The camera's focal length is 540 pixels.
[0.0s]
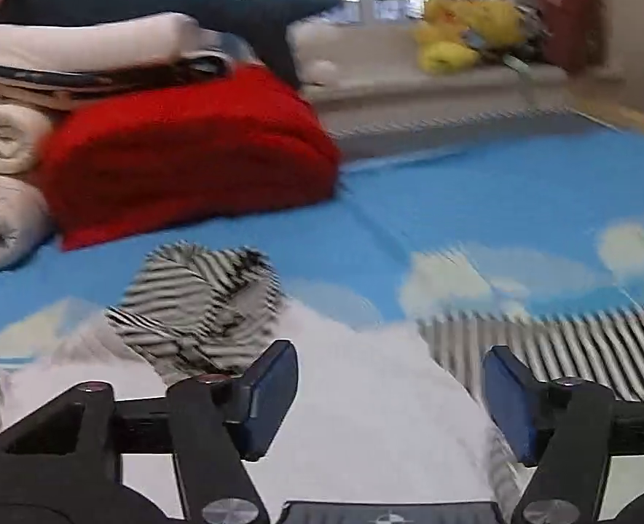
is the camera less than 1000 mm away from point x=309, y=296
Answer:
yes
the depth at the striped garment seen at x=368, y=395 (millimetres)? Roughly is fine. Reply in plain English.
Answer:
Depth: 519 mm.
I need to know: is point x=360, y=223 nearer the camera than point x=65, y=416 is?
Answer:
no
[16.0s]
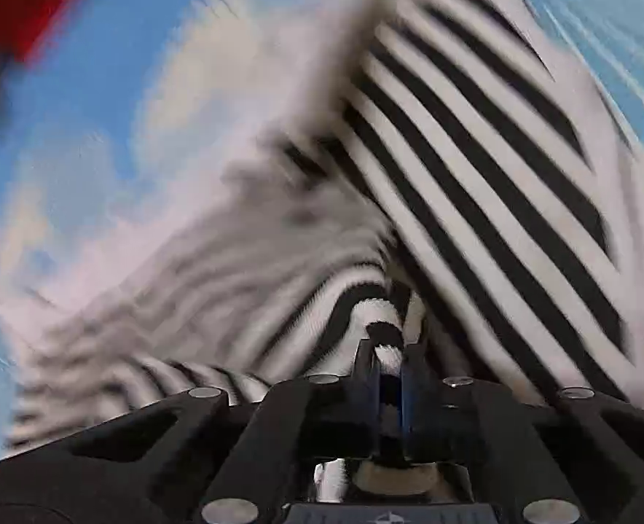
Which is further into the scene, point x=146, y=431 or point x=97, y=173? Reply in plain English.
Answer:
Point x=97, y=173 is the more distant one.
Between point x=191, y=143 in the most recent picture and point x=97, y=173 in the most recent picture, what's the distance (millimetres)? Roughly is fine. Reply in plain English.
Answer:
Approximately 132 mm.
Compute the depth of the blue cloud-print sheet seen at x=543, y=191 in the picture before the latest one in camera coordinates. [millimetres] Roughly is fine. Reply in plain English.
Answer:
Around 943 mm.
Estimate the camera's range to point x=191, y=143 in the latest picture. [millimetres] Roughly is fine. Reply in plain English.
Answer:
Estimated at 368 mm.
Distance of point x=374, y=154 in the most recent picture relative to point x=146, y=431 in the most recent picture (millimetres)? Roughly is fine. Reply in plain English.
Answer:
About 172 mm, straight-line.
